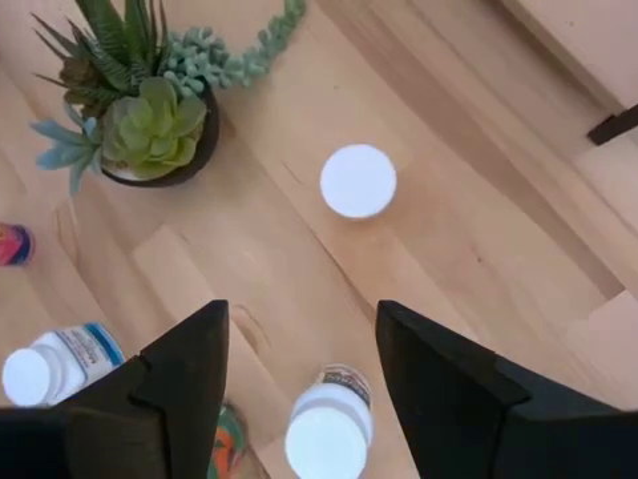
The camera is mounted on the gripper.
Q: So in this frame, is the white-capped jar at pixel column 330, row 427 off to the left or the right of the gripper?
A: right
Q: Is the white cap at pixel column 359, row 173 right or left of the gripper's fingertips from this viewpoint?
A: right
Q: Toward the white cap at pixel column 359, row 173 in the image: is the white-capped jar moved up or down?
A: up
